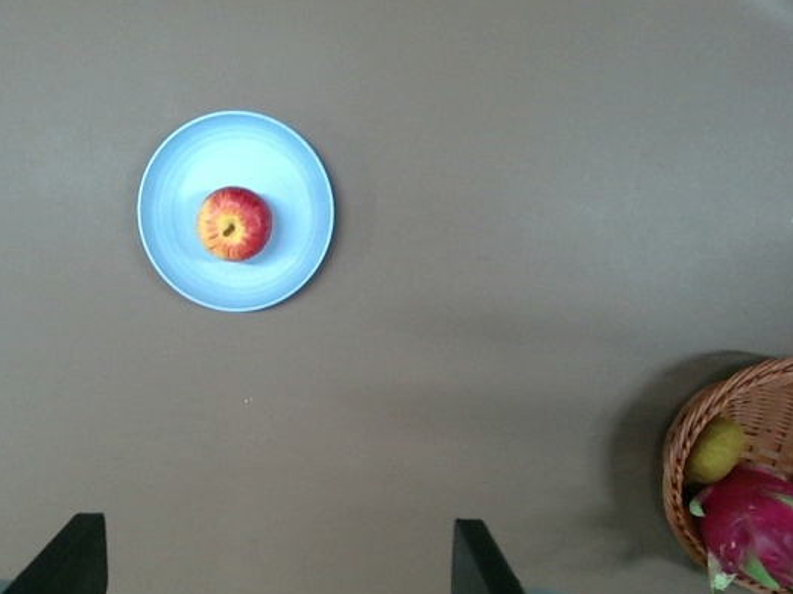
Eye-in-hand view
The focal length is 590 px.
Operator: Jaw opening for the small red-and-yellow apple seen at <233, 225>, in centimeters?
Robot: Around 7.0 centimeters.
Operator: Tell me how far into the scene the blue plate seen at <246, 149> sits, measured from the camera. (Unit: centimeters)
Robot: Around 59.9 centimeters.
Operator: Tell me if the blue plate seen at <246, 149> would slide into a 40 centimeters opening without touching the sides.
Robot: Yep.
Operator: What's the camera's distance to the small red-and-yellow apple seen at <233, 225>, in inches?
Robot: Around 21.8 inches.
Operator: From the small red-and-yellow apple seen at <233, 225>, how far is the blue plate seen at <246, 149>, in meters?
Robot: Around 0.096 meters.
